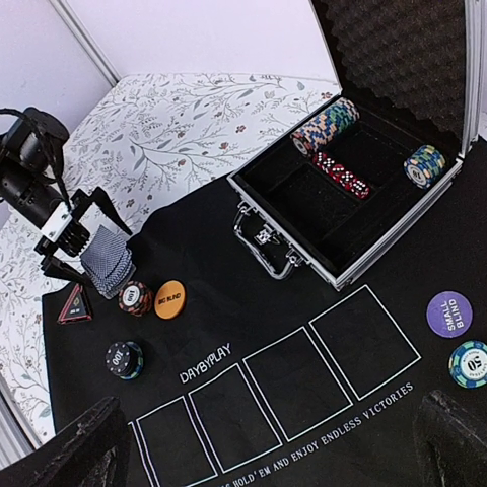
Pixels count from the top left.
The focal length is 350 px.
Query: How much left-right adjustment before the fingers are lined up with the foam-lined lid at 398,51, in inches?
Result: right by 5.3 inches
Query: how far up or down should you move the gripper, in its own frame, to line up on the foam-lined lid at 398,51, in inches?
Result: up by 5.3 inches
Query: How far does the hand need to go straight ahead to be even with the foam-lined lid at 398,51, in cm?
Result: 29.2 centimeters
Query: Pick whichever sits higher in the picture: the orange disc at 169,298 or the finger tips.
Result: the orange disc at 169,298
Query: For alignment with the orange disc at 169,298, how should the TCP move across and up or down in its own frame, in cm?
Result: left by 11.8 centimeters, down by 14.6 centimeters
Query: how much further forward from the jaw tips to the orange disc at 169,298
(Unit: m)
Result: 0.272 meters
